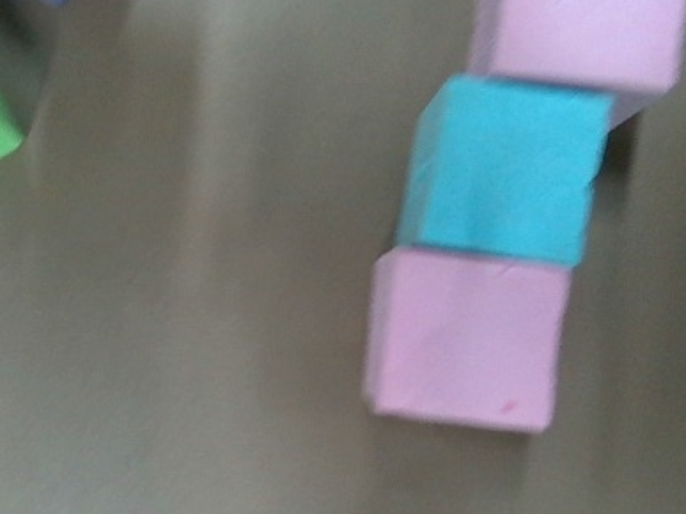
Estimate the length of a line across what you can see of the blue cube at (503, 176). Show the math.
Actual size: about 6.1 cm
Edge pixels: (493, 255), (516, 84)
Size in pixels = sqrt((516 - 493)^2 + (255 - 84)^2) = 173 px
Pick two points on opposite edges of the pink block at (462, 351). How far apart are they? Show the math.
Actual size: about 6.1 cm
Edge pixels: (454, 422), (474, 256)
Size in pixels = sqrt((474 - 454)^2 + (422 - 256)^2) = 167 px
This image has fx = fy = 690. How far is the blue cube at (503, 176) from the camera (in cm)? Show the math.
Distance = focal length * actual size / size in pixels = 690 * 6.1 / 173 = 24.3 cm
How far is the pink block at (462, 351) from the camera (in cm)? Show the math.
Distance = focal length * actual size / size in pixels = 690 * 6.1 / 167 = 25.2 cm
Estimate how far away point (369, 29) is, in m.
0.301
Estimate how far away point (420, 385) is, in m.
0.252
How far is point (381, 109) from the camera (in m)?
0.303
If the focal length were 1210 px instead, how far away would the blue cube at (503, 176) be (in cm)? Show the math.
Distance = focal length * actual size / size in pixels = 1210 * 6.1 / 173 = 42.7 cm
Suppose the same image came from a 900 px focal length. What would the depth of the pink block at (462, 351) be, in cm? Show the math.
Distance = focal length * actual size / size in pixels = 900 * 6.1 / 167 = 32.9 cm
